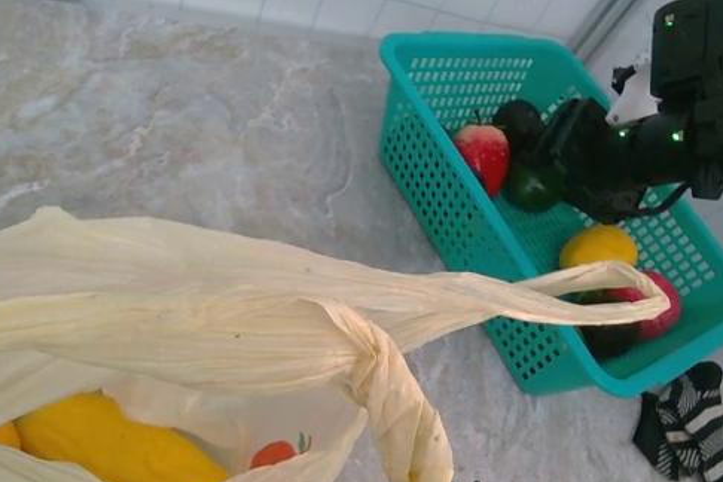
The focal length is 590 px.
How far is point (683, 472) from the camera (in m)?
0.52
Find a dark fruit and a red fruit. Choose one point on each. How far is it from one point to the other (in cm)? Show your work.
Dark fruit: at (516, 118), depth ≈ 60.7 cm
Red fruit: at (481, 143), depth ≈ 56.2 cm
Gap in the image plane ≈ 5.8 cm
Depth gap = 60.7 - 56.2 = 4.5 cm
Distance = √(gap in the image plane² + depth gap²) = √(5.8² + 4.5²) = 7.3 cm
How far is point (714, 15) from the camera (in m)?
0.40
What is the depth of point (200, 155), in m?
0.47
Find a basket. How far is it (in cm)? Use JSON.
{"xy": [448, 76], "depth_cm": 55.3}
